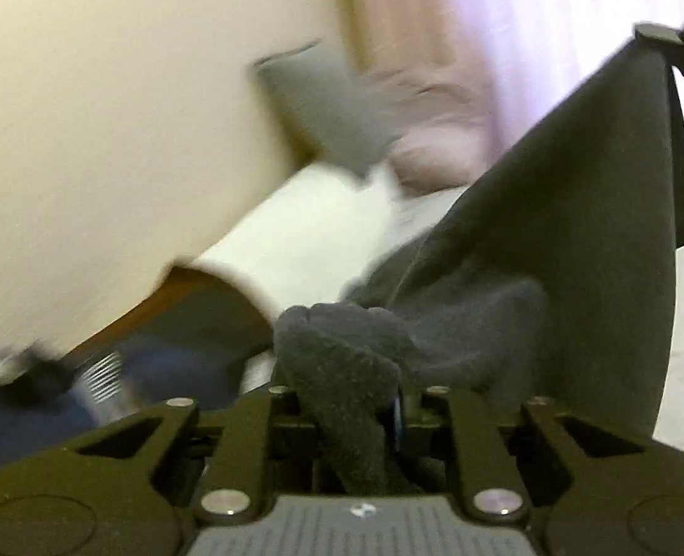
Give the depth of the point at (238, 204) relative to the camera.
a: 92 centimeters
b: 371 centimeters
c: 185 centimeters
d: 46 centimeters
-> a
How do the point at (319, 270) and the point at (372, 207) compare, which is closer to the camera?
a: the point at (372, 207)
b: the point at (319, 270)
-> b
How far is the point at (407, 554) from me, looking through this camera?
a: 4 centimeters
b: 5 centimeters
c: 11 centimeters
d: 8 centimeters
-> b
